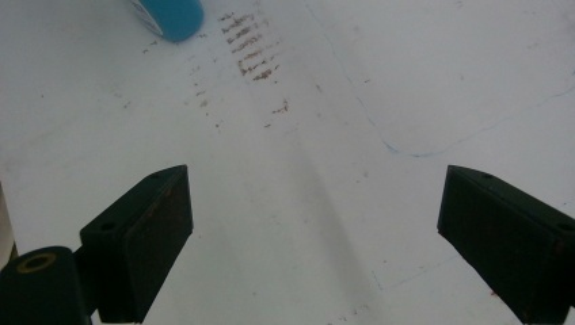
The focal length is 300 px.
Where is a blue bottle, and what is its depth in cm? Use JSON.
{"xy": [172, 16], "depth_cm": 22.5}
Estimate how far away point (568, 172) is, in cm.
21.6
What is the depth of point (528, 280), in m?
0.07
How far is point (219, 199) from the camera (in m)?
0.23
